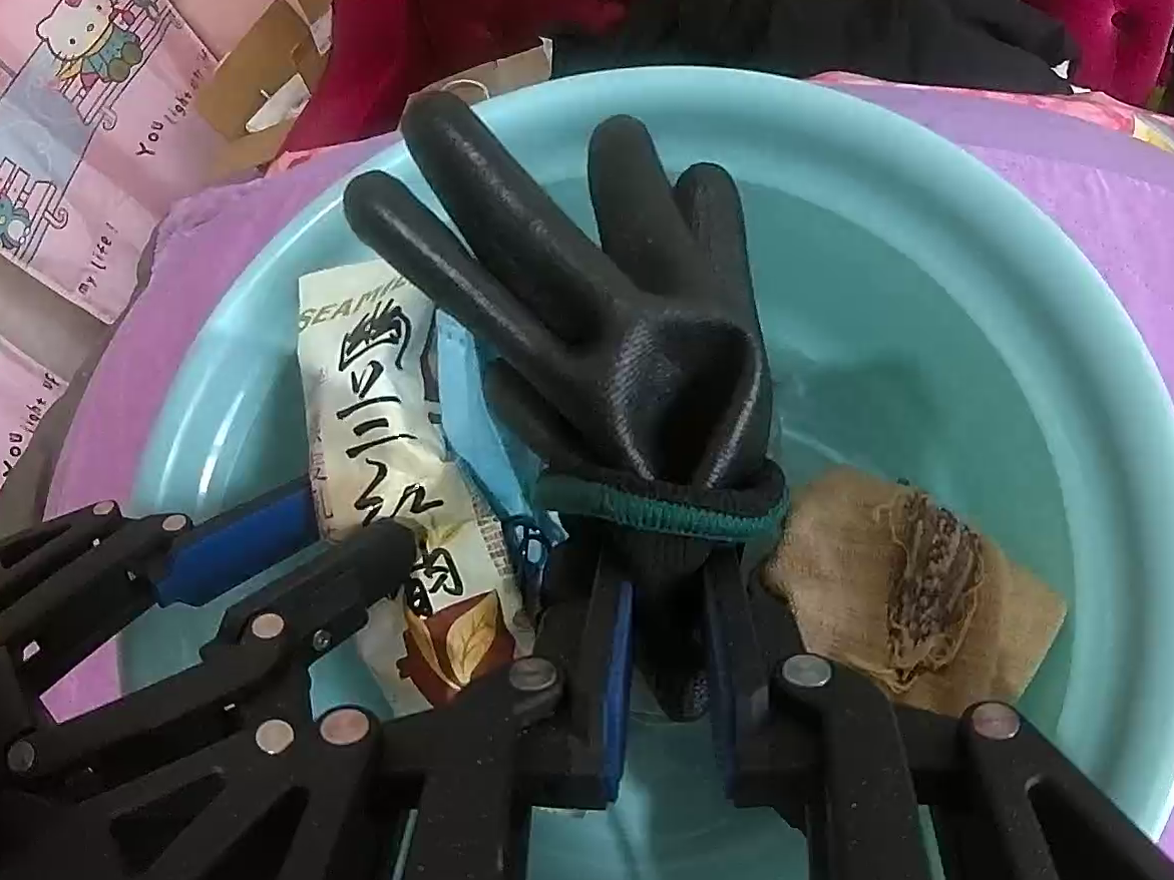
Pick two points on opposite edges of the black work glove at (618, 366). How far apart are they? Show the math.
Real span: about 5.6 cm
Endpoints: (516, 433), (750, 282)
Span in the image = sqrt((750 - 516)^2 + (433 - 282)^2) = 278 px
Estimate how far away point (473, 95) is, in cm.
72.9
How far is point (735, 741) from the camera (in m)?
0.069
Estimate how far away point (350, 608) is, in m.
0.114
